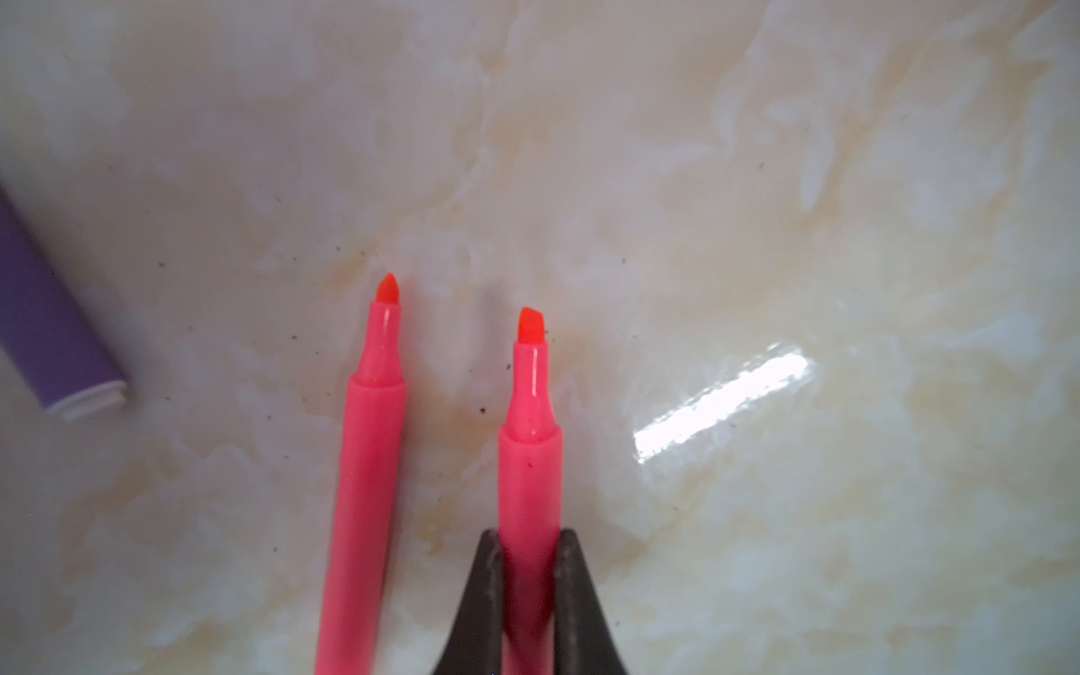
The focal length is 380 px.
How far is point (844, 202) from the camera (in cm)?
9.6
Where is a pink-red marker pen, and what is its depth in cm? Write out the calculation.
Location: (365, 484)
Endpoints: (340, 473), (396, 479)
Apparent size = √((396 - 340)² + (479 - 473)²) = 56 px
Physical size ≈ 1.5 cm
Distance = focal length × physical size / apparent size = 380 × 1.5 / 56 = 10.2 cm
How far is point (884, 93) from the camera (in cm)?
9.3
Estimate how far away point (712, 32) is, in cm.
9.3
